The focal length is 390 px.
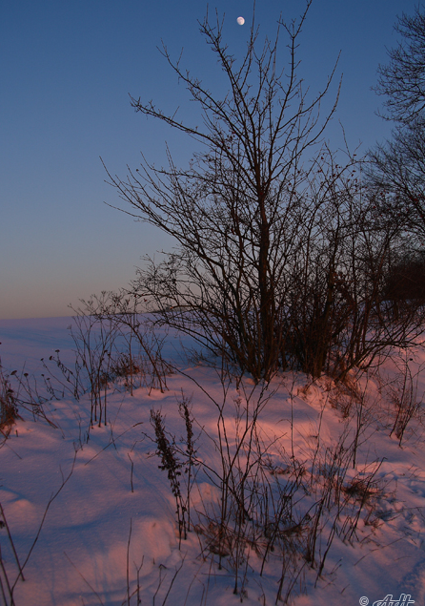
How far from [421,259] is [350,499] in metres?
5.16

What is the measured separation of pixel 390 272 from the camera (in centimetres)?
506

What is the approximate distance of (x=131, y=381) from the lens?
4088 mm

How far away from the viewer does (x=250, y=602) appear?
1.72 m

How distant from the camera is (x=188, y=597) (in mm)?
1687

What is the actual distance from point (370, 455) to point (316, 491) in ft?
3.66

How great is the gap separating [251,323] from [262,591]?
3.05m

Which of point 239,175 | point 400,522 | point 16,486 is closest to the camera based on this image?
point 16,486

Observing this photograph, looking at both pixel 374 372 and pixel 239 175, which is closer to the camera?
pixel 239 175

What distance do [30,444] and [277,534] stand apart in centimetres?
172

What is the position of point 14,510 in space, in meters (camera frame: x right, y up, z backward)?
(-0.98, -1.02, -1.95)

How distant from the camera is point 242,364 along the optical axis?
463cm

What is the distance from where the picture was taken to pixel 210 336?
4.71 m

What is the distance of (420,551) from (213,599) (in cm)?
136

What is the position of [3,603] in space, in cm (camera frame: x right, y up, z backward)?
(-81, -116, -155)

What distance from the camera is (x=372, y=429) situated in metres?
4.26

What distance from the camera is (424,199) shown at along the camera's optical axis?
32.8 feet

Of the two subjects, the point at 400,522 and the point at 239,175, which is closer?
the point at 400,522

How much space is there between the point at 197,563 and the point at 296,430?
1.98 metres

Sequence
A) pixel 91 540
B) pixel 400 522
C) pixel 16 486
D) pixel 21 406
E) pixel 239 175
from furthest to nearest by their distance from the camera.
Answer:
pixel 239 175
pixel 21 406
pixel 400 522
pixel 16 486
pixel 91 540

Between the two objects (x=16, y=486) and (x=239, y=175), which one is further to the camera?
(x=239, y=175)

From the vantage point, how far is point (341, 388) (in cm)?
488

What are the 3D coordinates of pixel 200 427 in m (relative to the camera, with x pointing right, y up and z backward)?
(-0.10, -1.04, -3.34)
